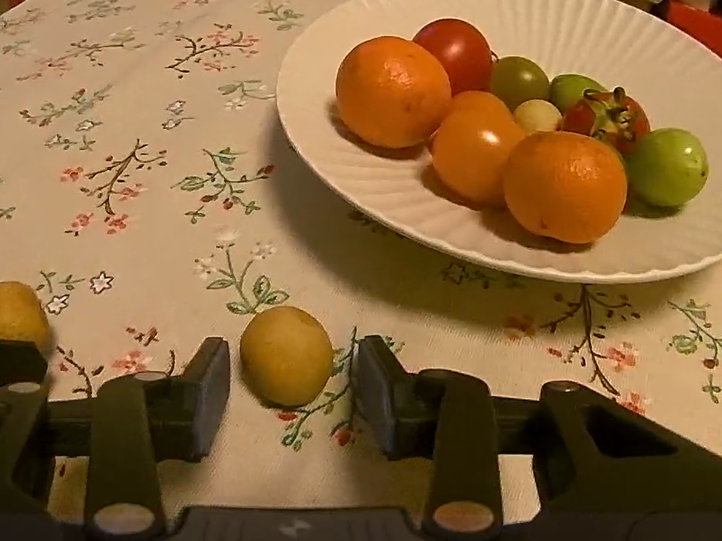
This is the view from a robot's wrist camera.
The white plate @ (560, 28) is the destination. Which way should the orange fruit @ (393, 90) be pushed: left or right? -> right
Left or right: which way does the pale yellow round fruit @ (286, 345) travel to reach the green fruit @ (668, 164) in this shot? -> right
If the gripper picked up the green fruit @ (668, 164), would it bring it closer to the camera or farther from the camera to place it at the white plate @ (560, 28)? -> farther
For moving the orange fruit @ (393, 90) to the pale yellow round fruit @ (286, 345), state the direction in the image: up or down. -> down
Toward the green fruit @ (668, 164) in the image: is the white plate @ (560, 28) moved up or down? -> down
